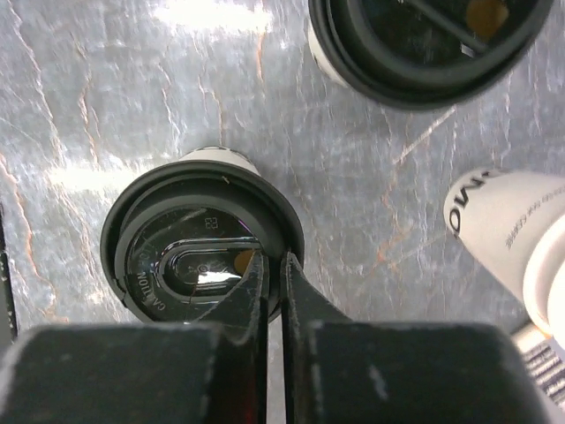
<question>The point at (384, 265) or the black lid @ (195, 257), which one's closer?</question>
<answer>black lid @ (195, 257)</answer>
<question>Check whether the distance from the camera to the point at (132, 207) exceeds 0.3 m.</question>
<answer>no</answer>
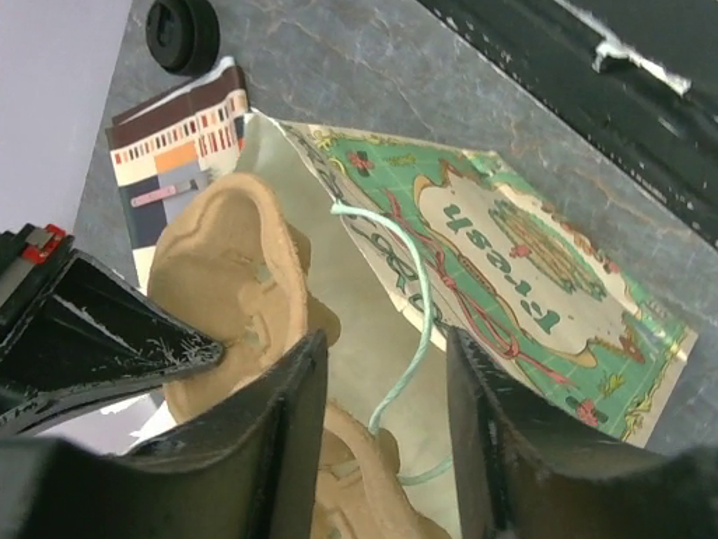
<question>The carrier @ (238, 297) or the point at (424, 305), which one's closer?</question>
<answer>point at (424, 305)</answer>
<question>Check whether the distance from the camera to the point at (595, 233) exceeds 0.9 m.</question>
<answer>no</answer>
